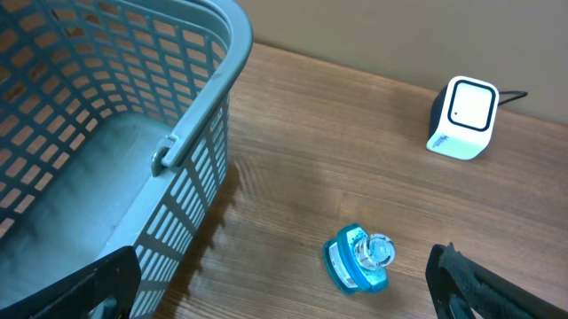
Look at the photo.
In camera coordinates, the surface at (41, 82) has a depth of 356 millimetres.
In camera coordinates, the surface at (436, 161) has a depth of 526 millimetres.
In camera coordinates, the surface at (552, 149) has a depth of 554 millimetres.
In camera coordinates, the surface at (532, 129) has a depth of 572 millimetres.
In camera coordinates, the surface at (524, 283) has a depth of 439 millimetres.
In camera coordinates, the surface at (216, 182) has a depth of 400 millimetres.
